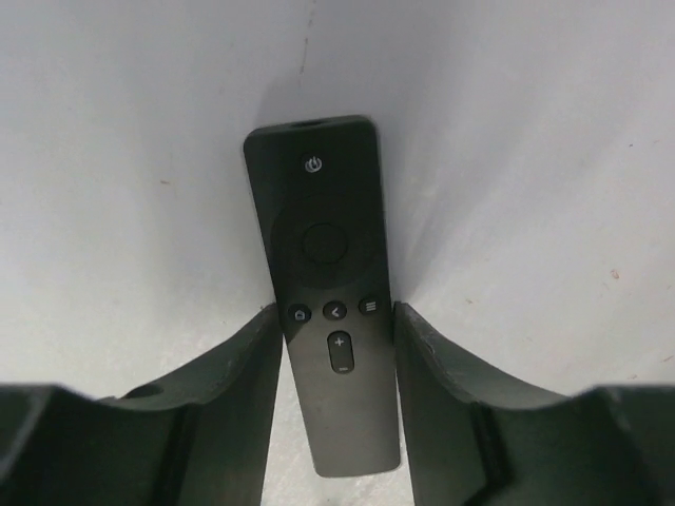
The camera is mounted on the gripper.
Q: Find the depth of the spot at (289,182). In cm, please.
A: It's 11.8 cm away.
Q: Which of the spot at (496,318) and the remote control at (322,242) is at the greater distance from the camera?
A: The farther one is the spot at (496,318).
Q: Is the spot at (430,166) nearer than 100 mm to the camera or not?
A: No.
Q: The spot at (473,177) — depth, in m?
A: 0.131 m from the camera.
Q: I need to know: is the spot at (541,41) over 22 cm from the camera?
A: No.
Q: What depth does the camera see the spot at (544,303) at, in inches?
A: Around 6.2 in.
